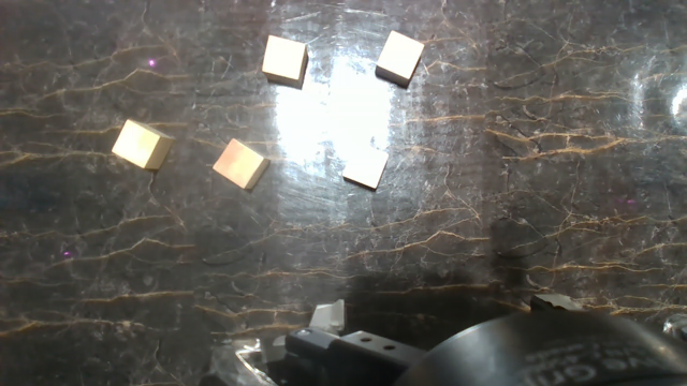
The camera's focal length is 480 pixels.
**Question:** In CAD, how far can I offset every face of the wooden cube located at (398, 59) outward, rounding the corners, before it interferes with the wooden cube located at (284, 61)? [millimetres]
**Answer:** 56

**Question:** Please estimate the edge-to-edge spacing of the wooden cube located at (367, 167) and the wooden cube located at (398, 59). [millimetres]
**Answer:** 60

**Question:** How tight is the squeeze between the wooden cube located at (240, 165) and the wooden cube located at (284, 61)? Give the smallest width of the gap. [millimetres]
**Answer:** 56

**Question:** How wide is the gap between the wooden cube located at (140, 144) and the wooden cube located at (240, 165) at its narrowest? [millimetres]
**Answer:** 44

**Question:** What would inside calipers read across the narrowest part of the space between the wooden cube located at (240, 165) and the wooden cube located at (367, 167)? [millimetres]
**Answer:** 63

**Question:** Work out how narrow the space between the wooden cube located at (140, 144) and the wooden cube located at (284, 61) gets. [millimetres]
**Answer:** 94

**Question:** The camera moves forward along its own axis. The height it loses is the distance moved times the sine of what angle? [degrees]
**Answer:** 88

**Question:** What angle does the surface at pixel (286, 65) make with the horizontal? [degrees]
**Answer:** 2

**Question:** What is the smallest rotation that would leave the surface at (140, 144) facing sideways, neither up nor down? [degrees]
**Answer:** 86

